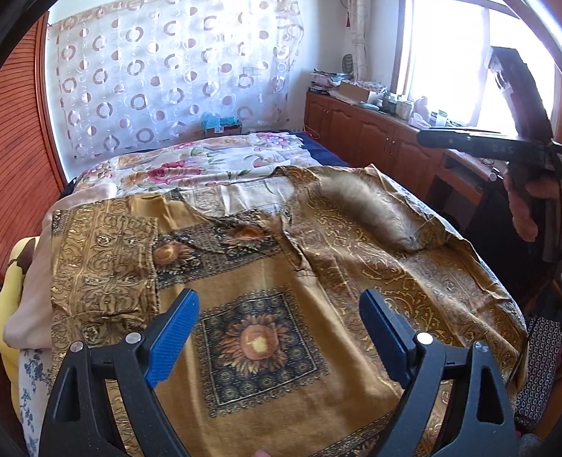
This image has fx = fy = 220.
which nearer point (x=198, y=52) vs point (x=461, y=172): point (x=461, y=172)
depth of point (x=362, y=249): 26.2 cm
more remote of point (x=249, y=46) and point (x=194, y=167): point (x=249, y=46)
depth of point (x=125, y=76): 114.5 cm
